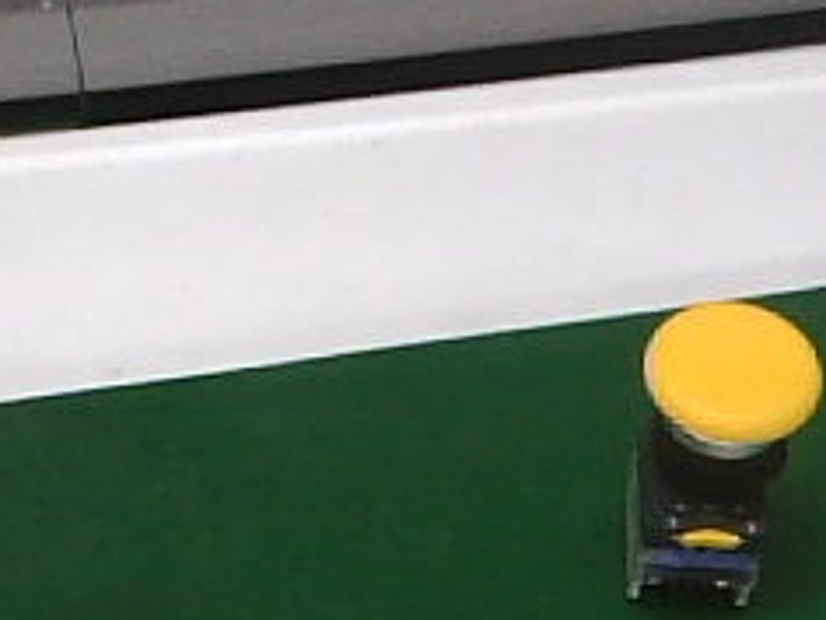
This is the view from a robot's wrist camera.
To grasp the yellow button near <733, 369>, what opening width is needed?
Answer:
37mm
